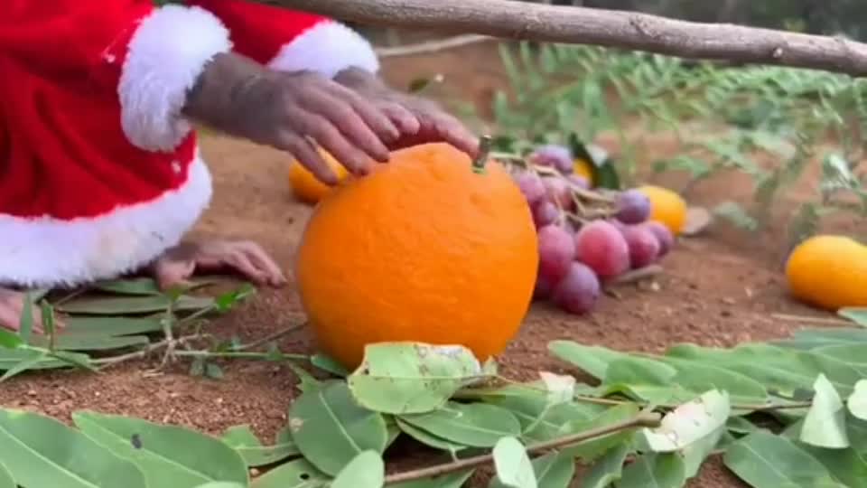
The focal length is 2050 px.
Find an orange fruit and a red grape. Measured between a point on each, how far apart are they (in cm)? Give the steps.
Orange fruit: at (418, 258), depth: about 63.9 cm
Red grape: at (554, 252), depth: about 78.9 cm
Gap across the image: about 5.1 cm
Depth gap = 78.9 - 63.9 = 15.0 cm
Distance = sqrt(gap across the image^2 + depth gap^2) = sqrt(5.1^2 + 15.0^2) = 15.8 cm
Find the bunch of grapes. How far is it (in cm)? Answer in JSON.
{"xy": [585, 229], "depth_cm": 82.0}
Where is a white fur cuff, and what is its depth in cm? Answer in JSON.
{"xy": [166, 72], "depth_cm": 69.9}
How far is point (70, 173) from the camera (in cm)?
77.3
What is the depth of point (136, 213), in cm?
79.5
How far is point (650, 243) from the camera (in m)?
0.837
